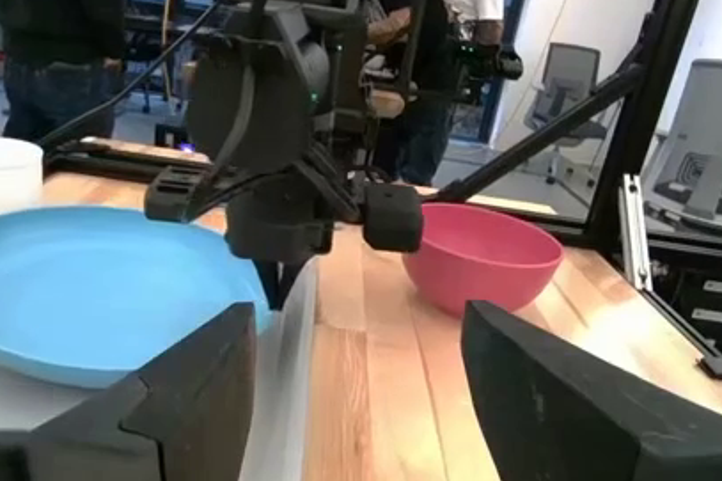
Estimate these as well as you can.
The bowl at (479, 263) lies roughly 14.9 inches from the fingertips.
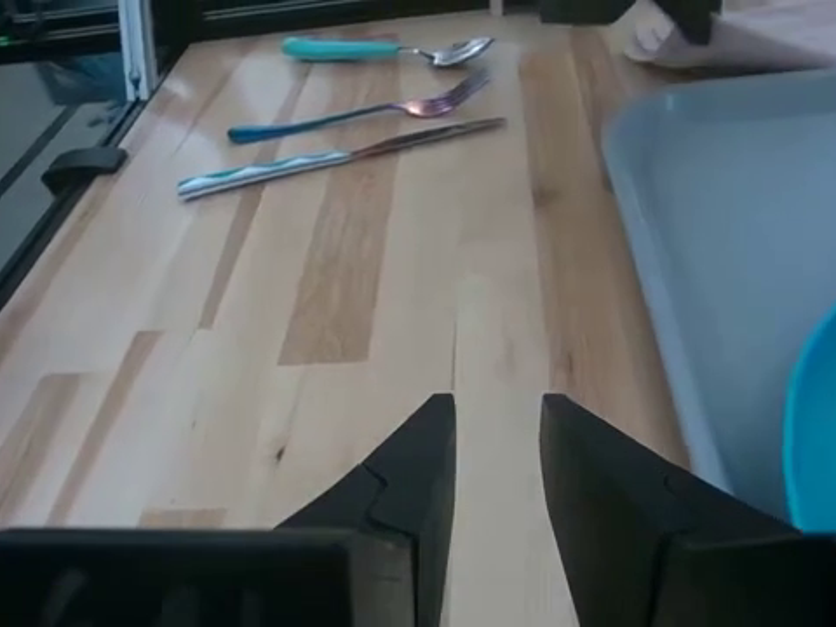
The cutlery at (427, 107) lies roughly 14.1 inches from the fingertips.
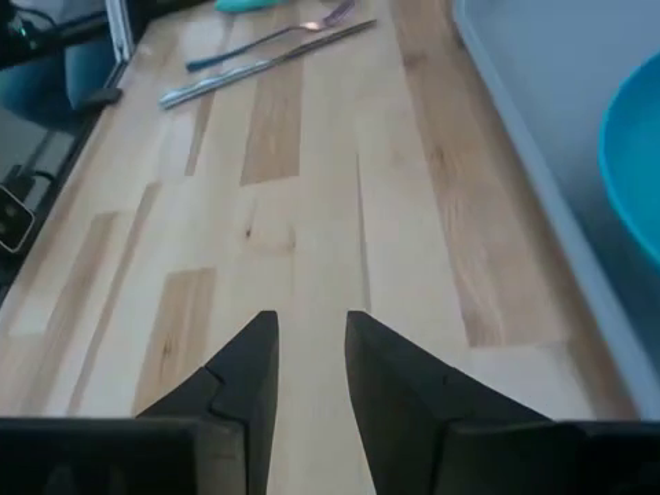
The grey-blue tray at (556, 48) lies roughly 13.0 inches from the fingertips.
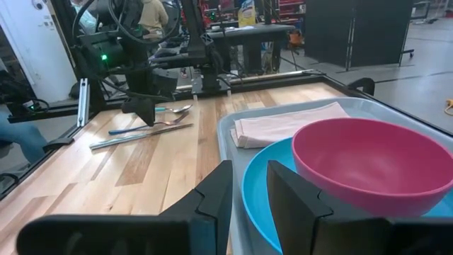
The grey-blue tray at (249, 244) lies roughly 6.6 inches from the fingertips.
